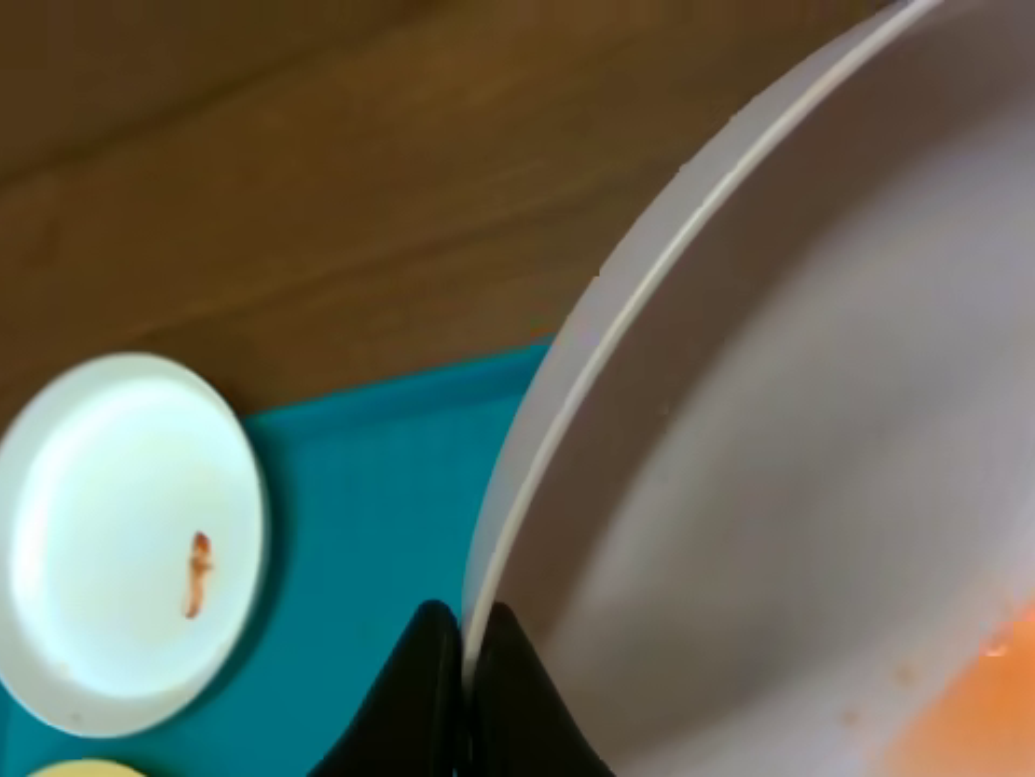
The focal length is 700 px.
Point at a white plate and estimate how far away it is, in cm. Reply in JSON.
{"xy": [123, 495], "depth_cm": 38.0}
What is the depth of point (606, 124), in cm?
35.5
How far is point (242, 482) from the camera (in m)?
0.349
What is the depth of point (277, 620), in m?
0.337
